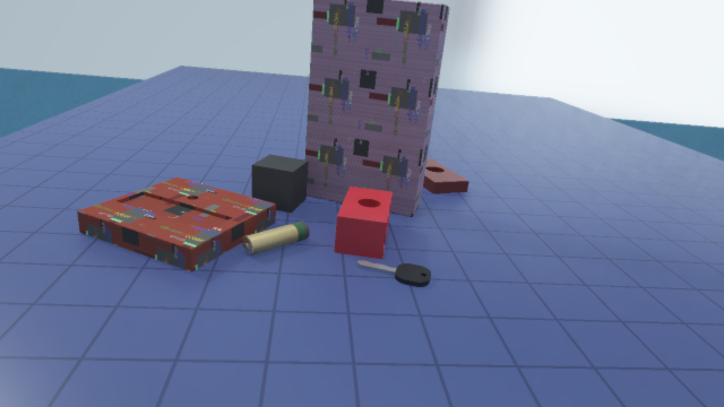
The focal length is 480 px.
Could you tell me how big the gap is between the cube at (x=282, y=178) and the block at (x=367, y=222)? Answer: approx. 1.9 inches
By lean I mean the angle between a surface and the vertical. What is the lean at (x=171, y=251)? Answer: approx. 0°
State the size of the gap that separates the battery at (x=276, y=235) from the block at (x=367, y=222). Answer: approx. 0.8 inches
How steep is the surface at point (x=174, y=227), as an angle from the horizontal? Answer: approx. 2°
